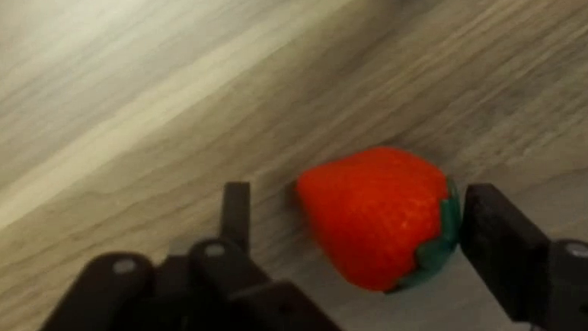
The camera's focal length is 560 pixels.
<question>Is the spot at (x=177, y=290) or is the wood tabletop @ (x=18, y=110) the farther one from the camera?</question>
<answer>Farther: the wood tabletop @ (x=18, y=110)</answer>
<question>what is distance of the strawberry @ (x=365, y=209) to the camera</question>
<answer>Estimated at 156 millimeters.</answer>
<question>Distance of the spot at (x=219, y=292) from the lens?</question>
<answer>107 millimeters from the camera.</answer>
<question>Find the depth of the spot at (x=576, y=114).</question>
<answer>Maybe 190 millimeters.</answer>
<question>Is the spot at (x=360, y=37) at less than 240 millimeters from the camera?</question>
<answer>yes</answer>
